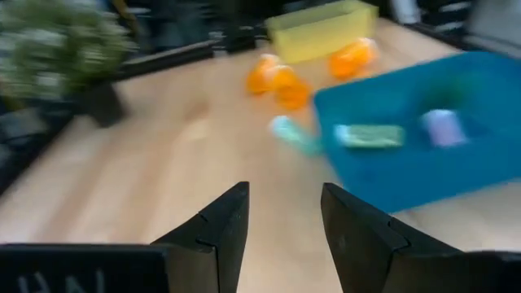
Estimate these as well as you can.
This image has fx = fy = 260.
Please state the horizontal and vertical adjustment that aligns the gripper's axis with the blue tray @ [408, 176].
Move the gripper 9.4 centimeters right and 2.7 centimeters down.
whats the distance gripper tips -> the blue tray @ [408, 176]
Distance is 12.2 centimeters.
